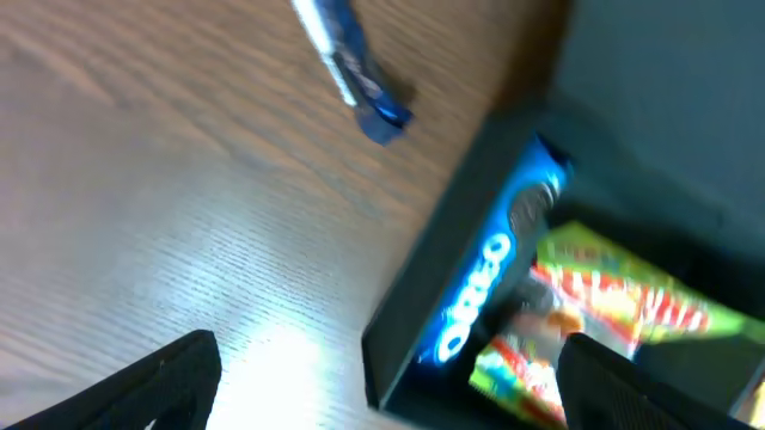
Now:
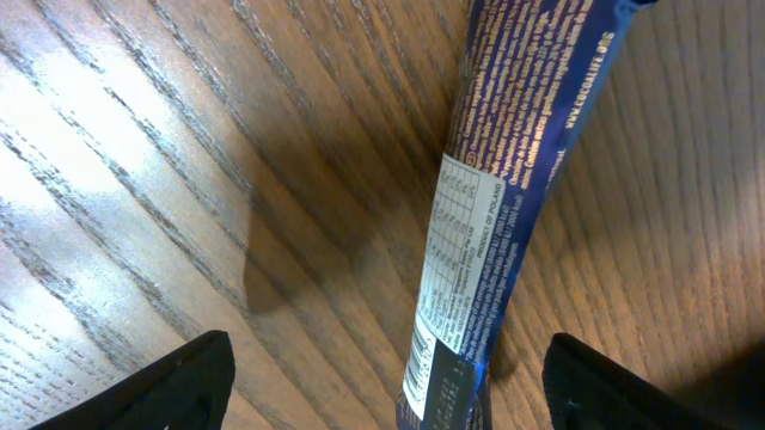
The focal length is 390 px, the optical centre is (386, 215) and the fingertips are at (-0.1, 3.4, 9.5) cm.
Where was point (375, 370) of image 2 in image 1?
[338, 122]
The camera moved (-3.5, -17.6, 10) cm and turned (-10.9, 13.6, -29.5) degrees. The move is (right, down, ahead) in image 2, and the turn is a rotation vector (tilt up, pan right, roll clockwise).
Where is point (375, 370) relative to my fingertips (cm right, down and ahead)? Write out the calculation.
In image 1: (338, 122)
Lens distortion: small
Corrected for the turn = (338, 122) rotated by (10.9, -13.6, 29.5) degrees = (317, -3)
Shift in y = -3 - 370 = -373 px
Pixels from centre = -3 - 215 = -218 px
Depth = (focal length × move down - pixels from centre × move ahead) / shift = (390 × (-17.6) - (-218) × 10) / (-373) = (-6864 - (-2180)) / (-373) = -4684 / (-373) = 12.6 cm
Right of the camera = (x - centre x) × depth / focal length = (375 - 386) × 12.6 / 390 = -0.4 cm
Down from the camera = (y - centre y) × depth / focal length = (370 - 215) × 12.6 / 390 = 5.0 cm
Offset = (right, down, depth) - fingertips = (-0.4, 5.0, 12.6) - (-0.1, 3.4, 9.5) = (-0.3, 1.6, 3.1) cm
Between the fingers? no
